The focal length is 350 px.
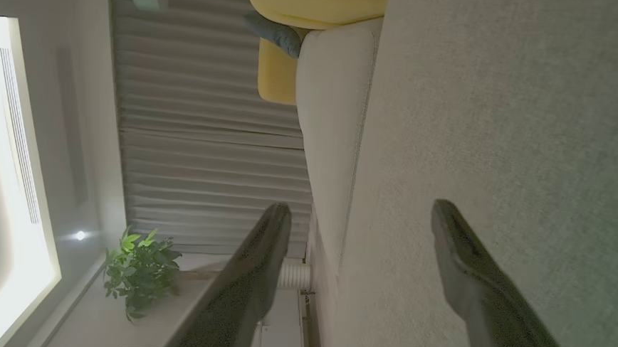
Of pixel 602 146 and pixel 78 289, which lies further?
pixel 78 289

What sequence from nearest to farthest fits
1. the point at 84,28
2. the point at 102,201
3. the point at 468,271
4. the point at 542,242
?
the point at 468,271 → the point at 542,242 → the point at 84,28 → the point at 102,201

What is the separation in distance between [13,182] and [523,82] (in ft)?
13.033

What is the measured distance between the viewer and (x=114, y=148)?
13.003 feet

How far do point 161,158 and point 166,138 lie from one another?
0.236 meters

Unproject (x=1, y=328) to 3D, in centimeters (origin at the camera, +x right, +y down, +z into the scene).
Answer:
(-243.5, 123.4, 296.7)

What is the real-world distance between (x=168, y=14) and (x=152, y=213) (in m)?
2.185

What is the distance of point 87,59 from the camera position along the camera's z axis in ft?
11.987

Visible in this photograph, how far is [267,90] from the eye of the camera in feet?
9.804

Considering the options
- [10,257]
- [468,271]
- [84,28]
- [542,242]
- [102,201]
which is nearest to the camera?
[468,271]

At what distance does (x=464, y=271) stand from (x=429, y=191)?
146 millimetres

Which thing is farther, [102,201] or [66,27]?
[102,201]

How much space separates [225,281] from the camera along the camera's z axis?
81 millimetres

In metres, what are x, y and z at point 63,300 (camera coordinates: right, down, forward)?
(-2.365, 1.237, 3.624)

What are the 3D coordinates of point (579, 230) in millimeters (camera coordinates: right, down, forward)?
(95, 20, 111)

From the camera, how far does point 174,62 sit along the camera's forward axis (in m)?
3.763

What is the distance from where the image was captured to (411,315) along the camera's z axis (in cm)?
22.9

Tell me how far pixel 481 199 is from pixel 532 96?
5.4 cm

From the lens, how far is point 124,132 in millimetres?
3989

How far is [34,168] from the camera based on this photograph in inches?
125.07

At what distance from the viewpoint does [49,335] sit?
3216 millimetres

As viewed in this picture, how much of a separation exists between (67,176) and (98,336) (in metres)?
1.534

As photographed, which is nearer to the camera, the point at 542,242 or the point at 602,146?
the point at 602,146
